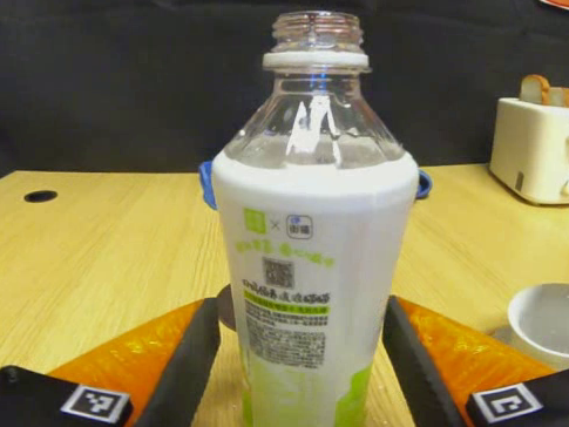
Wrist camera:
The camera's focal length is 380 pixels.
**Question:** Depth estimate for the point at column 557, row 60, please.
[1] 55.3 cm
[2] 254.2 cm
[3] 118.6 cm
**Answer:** 1

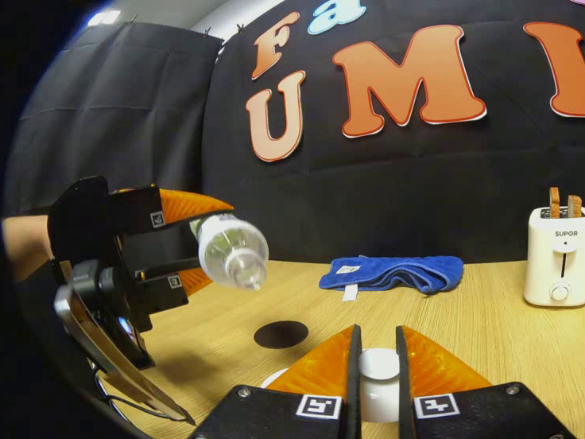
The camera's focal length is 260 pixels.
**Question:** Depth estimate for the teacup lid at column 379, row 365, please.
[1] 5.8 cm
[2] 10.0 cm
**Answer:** 2

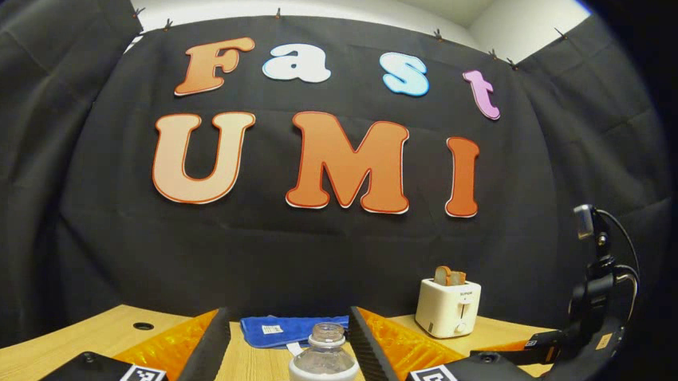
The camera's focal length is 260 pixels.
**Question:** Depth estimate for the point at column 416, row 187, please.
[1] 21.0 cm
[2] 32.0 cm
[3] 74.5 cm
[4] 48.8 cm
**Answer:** 3

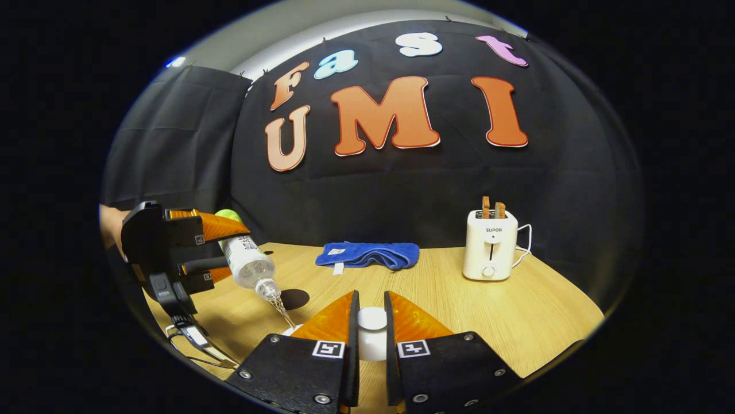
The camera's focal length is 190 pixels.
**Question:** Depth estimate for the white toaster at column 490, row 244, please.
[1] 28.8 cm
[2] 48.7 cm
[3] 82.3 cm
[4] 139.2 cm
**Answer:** 1

